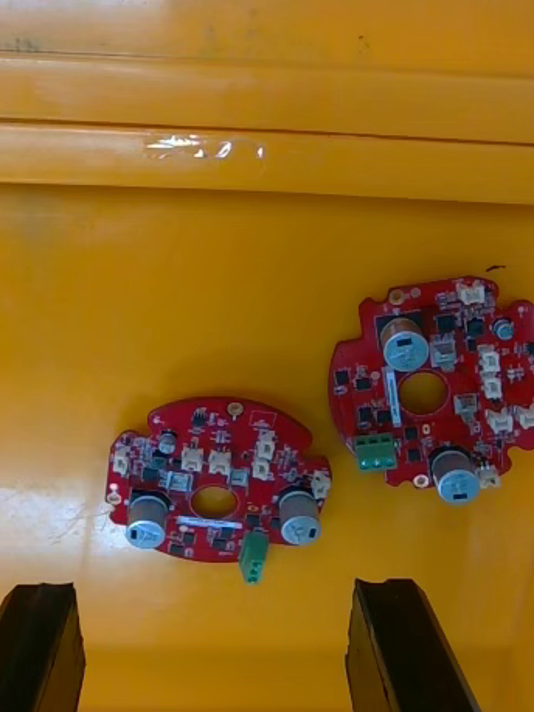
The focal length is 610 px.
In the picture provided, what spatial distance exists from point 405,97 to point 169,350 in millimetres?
133

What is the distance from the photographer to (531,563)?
303 millimetres

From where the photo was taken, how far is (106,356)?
0.241 metres

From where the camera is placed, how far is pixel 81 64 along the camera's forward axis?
14.1 cm

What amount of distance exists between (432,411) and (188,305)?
108mm

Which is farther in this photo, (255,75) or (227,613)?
(227,613)

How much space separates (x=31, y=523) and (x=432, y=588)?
190 millimetres

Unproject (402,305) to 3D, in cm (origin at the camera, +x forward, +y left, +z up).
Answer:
(23.6, -5.1, 2.0)

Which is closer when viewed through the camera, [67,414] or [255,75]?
[255,75]

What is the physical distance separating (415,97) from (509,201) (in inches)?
1.53

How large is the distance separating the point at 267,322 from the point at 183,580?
133 mm

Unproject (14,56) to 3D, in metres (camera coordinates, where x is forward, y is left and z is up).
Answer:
(0.140, 0.062, 0.073)

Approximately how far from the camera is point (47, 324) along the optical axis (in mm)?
233

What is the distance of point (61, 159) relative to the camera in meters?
0.150

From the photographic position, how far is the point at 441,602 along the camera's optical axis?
30.9cm

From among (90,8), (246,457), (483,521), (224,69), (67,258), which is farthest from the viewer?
(483,521)

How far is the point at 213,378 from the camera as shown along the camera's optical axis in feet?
0.817

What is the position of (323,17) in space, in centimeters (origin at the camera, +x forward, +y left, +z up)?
(20.1, -1.9, 11.5)

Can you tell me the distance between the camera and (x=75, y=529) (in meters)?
0.273

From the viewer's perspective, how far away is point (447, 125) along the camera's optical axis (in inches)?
6.13

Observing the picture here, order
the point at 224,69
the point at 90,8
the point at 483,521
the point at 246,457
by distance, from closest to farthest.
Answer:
the point at 224,69 < the point at 90,8 < the point at 246,457 < the point at 483,521

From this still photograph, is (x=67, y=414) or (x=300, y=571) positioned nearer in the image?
(x=67, y=414)

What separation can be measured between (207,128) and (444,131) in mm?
61
